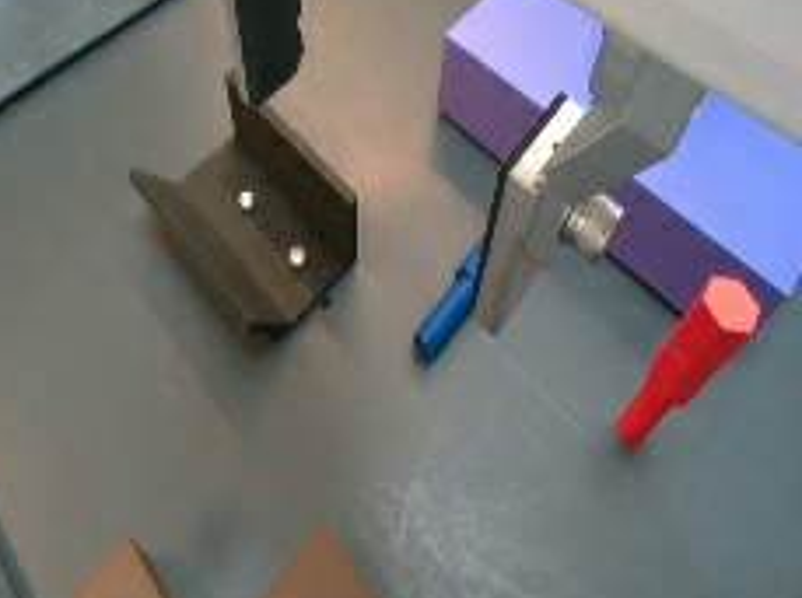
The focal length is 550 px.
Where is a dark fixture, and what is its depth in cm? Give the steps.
Location: (257, 229)
Endpoints: (204, 158), (323, 292)
Size in the image = √((323 - 204)² + (292 - 158)²) = 179 px
Physical size ≈ 11.8 cm
Distance from the camera = focal length · physical size / size in the image = 550 · 11.8 / 179 = 36.3 cm
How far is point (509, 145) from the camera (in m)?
0.38
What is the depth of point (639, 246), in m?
0.34
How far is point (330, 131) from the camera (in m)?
0.41
